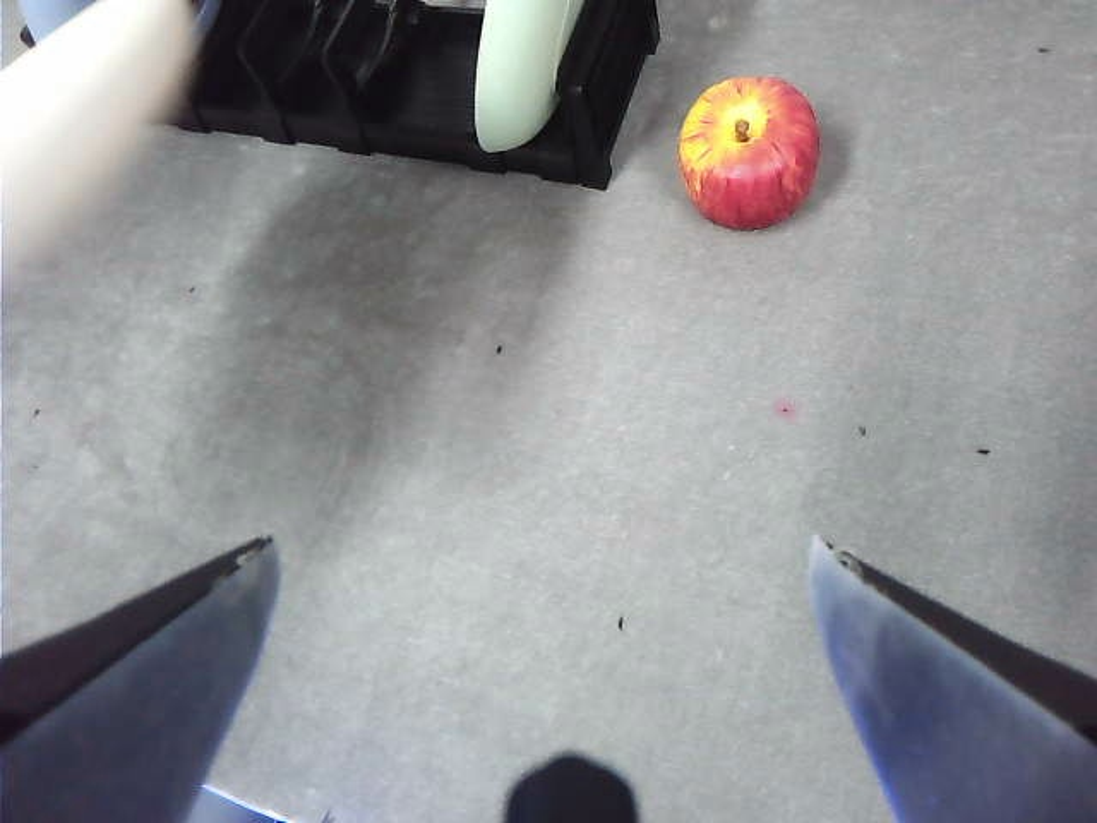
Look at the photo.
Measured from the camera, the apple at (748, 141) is 37.9 cm away.
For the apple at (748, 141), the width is 6.7 cm.
